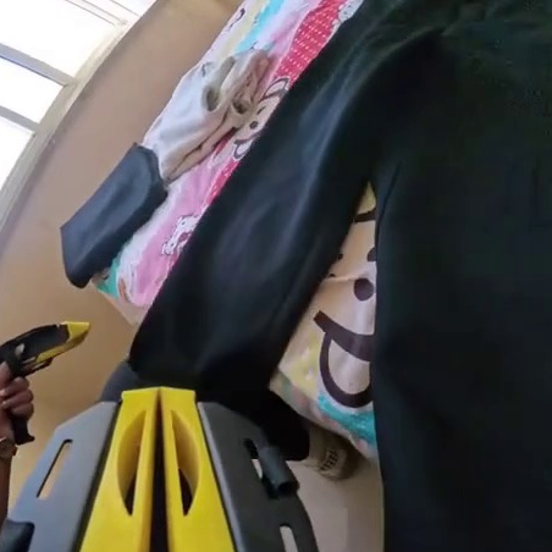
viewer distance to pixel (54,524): 4.7cm.
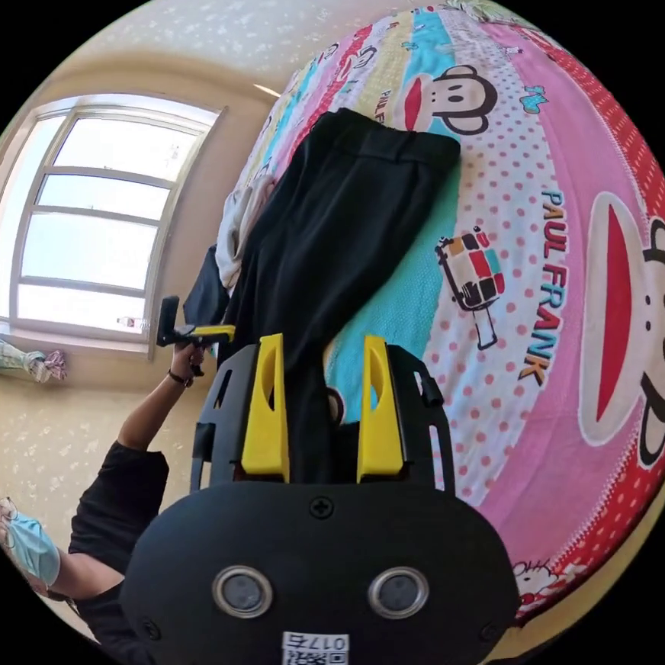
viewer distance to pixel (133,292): 114.5cm.
